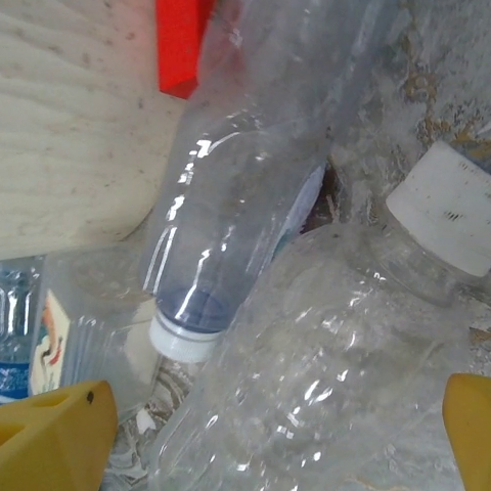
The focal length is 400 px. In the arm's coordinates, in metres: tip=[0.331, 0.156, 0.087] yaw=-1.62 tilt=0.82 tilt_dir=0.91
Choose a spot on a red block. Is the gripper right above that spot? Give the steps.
Red block: pixel (182, 19)
Spot straight below the gripper: (404, 340)
Error right in the picture ≈ -0.080 m
Error up in the picture ≈ 0.133 m
Picture right, in the arm's axes = (cos(yaw), sin(yaw)) = (cos(-1.62), sin(-1.62)) = (-0.049, -0.999)
Picture up, in the arm's axes = (-sin(yaw), cos(yaw)) = (0.999, -0.049)
Move = error right · picture right + error up · picture up = -0.080 · (-0.049, -0.999) + 0.133 · (0.999, -0.049) = (0.137, 0.073) m
New position = tip + move = (0.331, 0.156) + (0.137, 0.073) = (0.468, 0.229) m
Length of the move = √(0.137² + 0.073²) = 0.155 m
Lined up (within 0.02 m)? 0.155 ≥ 0.02, so no
